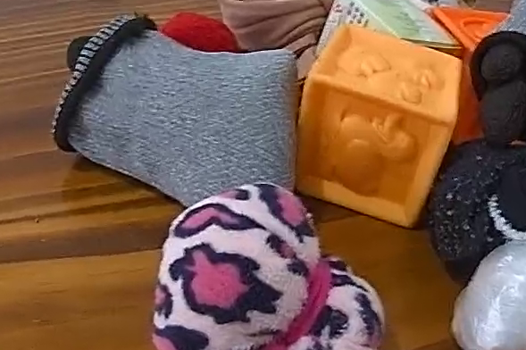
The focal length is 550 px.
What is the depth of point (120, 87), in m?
0.20
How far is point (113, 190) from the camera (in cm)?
21.5
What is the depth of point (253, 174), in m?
0.18
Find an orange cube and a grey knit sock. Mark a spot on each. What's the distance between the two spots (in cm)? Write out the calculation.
Orange cube: at (379, 99), depth ≈ 17.9 cm
Grey knit sock: at (191, 123), depth ≈ 19.0 cm
Gap in the image plane ≈ 6.4 cm
Depth gap = 19.0 - 17.9 = 1.1 cm
Total distance = √(gap in the image plane² + depth gap²) = √(6.4² + 1.1²) = 6.5 cm
